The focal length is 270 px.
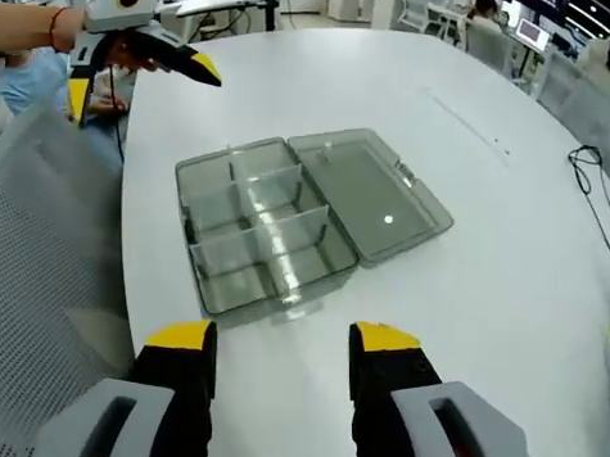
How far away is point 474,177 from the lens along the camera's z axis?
32.9cm

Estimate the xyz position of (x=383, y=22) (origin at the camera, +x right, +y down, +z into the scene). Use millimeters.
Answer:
(1144, -2757, 2810)

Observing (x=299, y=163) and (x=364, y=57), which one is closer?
(x=299, y=163)

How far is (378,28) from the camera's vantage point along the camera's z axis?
2.95 metres

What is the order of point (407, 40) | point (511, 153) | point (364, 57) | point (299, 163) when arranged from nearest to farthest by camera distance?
1. point (299, 163)
2. point (511, 153)
3. point (364, 57)
4. point (407, 40)

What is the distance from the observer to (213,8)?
22.87 inches

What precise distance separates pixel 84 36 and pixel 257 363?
1.096 feet

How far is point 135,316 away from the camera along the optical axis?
0.19m

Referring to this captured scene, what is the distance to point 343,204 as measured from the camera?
250mm

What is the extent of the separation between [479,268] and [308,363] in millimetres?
198

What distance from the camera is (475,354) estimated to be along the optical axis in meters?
0.19

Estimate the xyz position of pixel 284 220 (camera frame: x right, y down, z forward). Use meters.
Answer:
(-0.015, -0.006, 0.203)

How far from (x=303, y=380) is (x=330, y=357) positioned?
0.03m

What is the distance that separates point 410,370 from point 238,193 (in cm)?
20.1

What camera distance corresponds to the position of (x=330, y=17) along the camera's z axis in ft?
12.01

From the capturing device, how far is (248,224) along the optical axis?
0.26 metres
